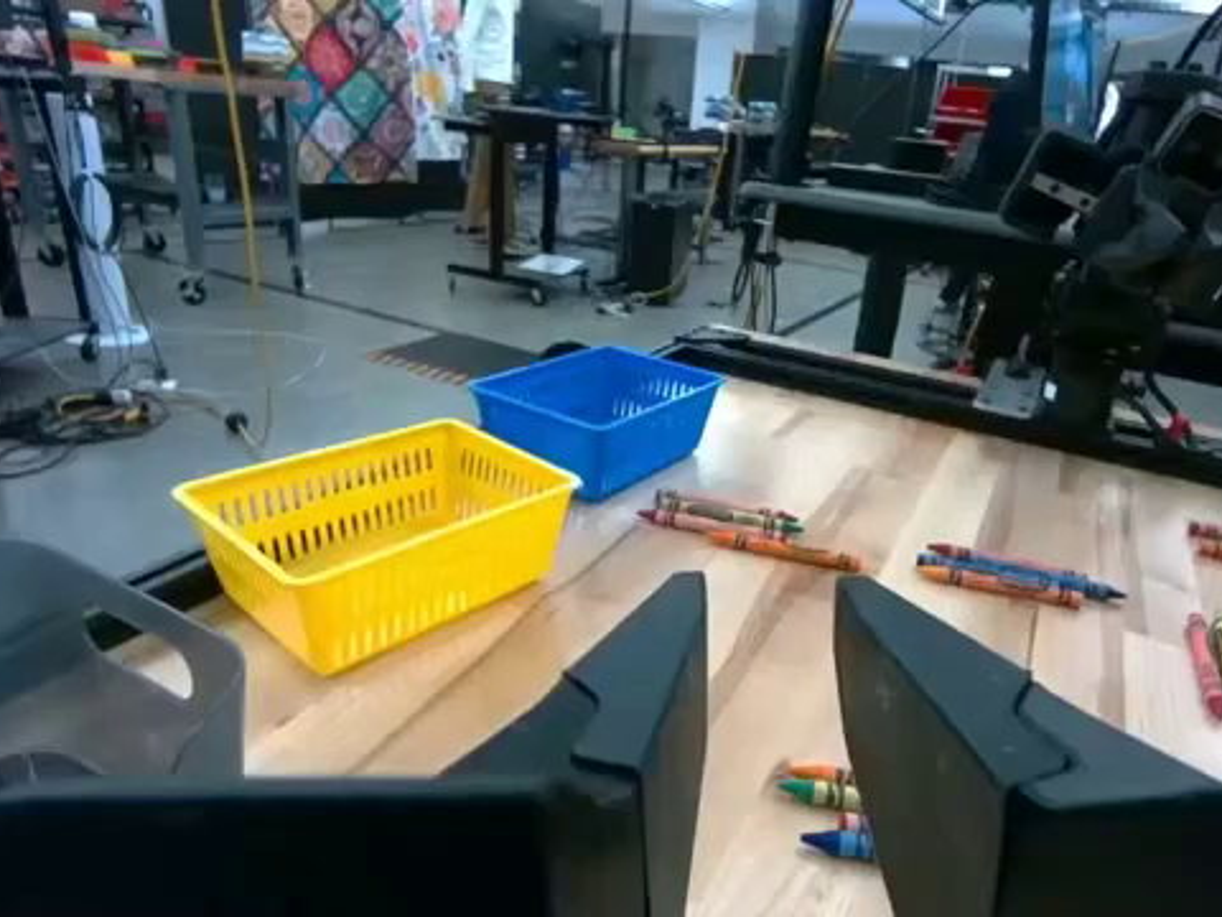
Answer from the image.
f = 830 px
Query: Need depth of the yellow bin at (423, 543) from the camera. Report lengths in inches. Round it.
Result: 14 inches
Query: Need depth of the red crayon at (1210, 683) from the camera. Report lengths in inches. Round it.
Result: 16 inches
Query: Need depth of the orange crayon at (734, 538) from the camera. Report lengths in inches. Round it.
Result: 19 inches
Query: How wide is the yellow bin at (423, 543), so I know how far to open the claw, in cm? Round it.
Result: 15 centimeters
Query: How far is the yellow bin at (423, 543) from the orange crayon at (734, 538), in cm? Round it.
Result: 20 centimeters
